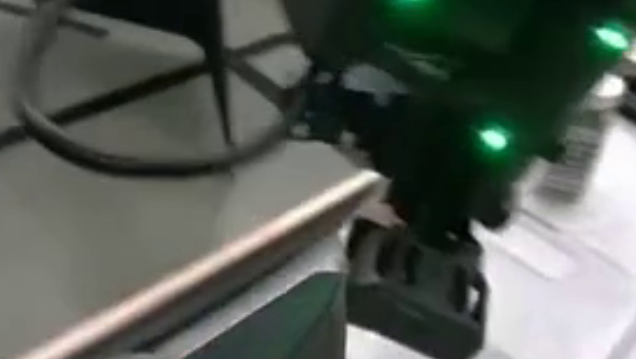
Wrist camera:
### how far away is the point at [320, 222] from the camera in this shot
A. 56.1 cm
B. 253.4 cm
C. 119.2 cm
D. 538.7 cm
A

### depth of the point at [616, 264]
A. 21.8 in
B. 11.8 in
A

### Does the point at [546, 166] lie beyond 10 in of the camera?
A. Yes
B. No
A

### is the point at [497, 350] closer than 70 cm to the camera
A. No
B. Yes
B

